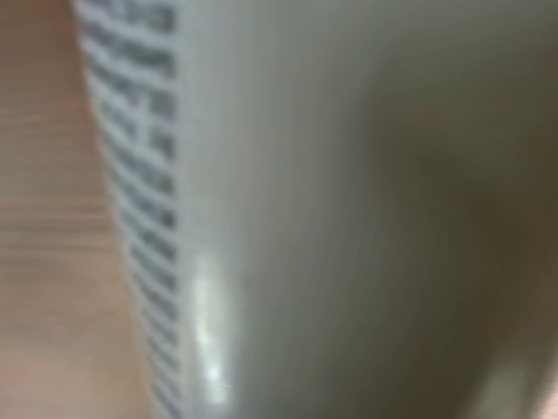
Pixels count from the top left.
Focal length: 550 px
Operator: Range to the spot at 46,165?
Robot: 8.1 inches
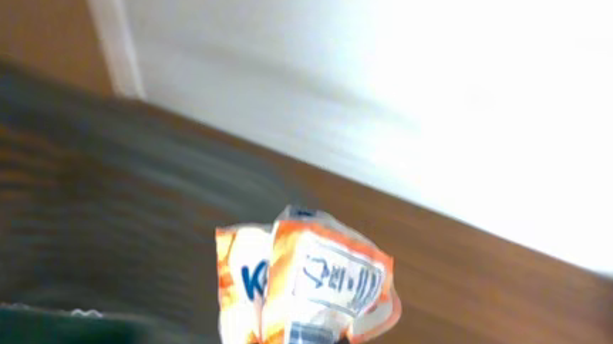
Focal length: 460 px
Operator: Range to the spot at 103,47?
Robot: 23.8 inches
